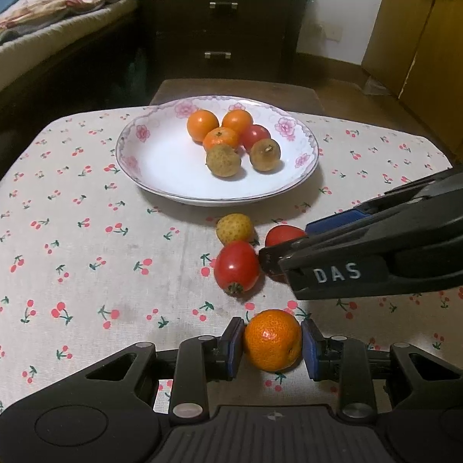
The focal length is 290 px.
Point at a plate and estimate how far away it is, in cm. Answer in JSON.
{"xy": [167, 165], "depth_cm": 24.0}
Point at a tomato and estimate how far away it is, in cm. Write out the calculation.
Position in the image: (236, 267)
Edges: (225, 245), (248, 291)
Apparent size = sqrt((248 - 225)^2 + (291 - 245)^2) = 51 px
True size ≈ 3.2 cm
Distance = focal length * true size / apparent size = 290 * 3.2 / 51 = 18.2 cm
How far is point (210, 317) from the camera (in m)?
0.173
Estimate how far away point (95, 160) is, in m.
0.242
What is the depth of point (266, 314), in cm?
14.3
